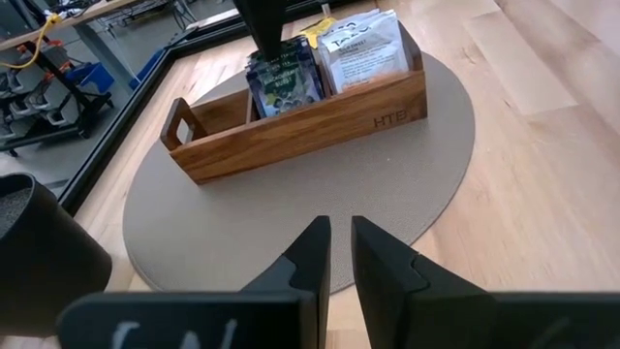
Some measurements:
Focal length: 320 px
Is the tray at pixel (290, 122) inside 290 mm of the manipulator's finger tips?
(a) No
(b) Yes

b

